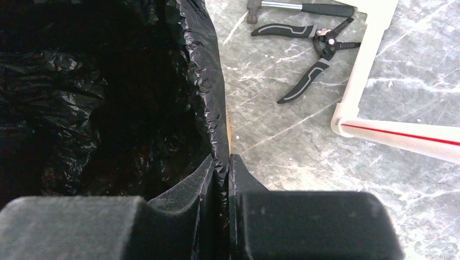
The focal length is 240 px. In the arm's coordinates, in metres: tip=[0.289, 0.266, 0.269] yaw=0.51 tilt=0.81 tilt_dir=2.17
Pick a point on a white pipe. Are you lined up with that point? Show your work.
White pipe: pixel (428, 140)
Spot straight below the gripper: (245, 129)
Offset right in the image ≈ 0.149 m
Offset up in the image ≈ 0.008 m (measured in the arm's xy plane; from this camera angle, the point appears below the landing spot)
Image right, in the arm's axes = (cos(yaw), sin(yaw)) = (cos(0.51), sin(0.51)) = (0.873, 0.488)
Image up, in the arm's axes = (-sin(yaw), cos(yaw)) = (-0.488, 0.873)
Move = offset right × image right + offset up × image up = 0.149 × (0.873, 0.488) + 0.008 × (-0.488, 0.873) = (0.126, 0.080) m
Target = tip + move = (0.289, 0.266) + (0.126, 0.080) = (0.415, 0.346) m
Length of the move = √(0.126² + 0.080²) = 0.149 m
Lined up (within 0.02 m)? 0.149 ≥ 0.02, so no
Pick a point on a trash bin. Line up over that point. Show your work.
Trash bin: pixel (114, 127)
Spot straight below the gripper: (245, 129)
Offset right in the image ≈ -0.143 m
Offset up in the image ≈ 0.012 m
Image right, in the arm's axes = (cos(yaw), sin(yaw)) = (cos(0.51), sin(0.51)) = (0.873, 0.488)
Image up, in the arm's axes = (-sin(yaw), cos(yaw)) = (-0.488, 0.873)
Move = offset right × image right + offset up × image up = -0.143 × (0.873, 0.488) + 0.012 × (-0.488, 0.873) = (-0.131, -0.059) m
Target = tip + move = (0.289, 0.266) + (-0.131, -0.059) = (0.158, 0.207) m
Length of the move = √((-0.131)² + (-0.059)²) = 0.144 m
Lined up before moving (within 0.02 m)? 0.144 ≥ 0.02, so no
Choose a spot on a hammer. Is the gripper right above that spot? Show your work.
Hammer: pixel (344, 11)
Spot straight below the gripper: (245, 129)
Offset right in the image ≈ 0.155 m
Offset up in the image ≈ 0.191 m
Image right, in the arm's axes = (cos(yaw), sin(yaw)) = (cos(0.51), sin(0.51)) = (0.873, 0.488)
Image up, in the arm's axes = (-sin(yaw), cos(yaw)) = (-0.488, 0.873)
Move = offset right × image right + offset up × image up = 0.155 × (0.873, 0.488) + 0.191 × (-0.488, 0.873) = (0.042, 0.242) m
Target = tip + move = (0.289, 0.266) + (0.042, 0.242) = (0.331, 0.508) m
Length of the move = √(0.042² + 0.242²) = 0.246 m
Lined up (within 0.02 m)? 0.246 ≥ 0.02, so no
